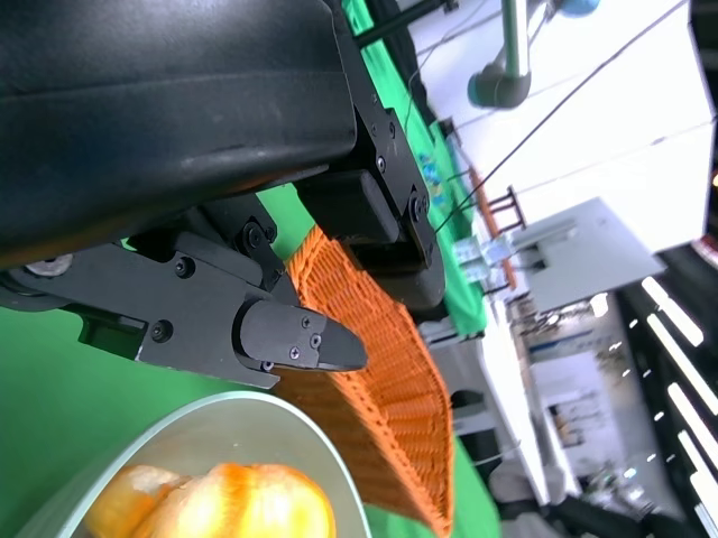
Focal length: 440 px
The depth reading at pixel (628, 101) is 1.71 meters.
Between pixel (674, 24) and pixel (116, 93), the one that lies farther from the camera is pixel (674, 24).
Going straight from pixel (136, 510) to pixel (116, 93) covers 0.16 meters.
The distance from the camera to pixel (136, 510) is 0.16 meters.
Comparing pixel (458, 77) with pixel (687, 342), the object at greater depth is pixel (687, 342).
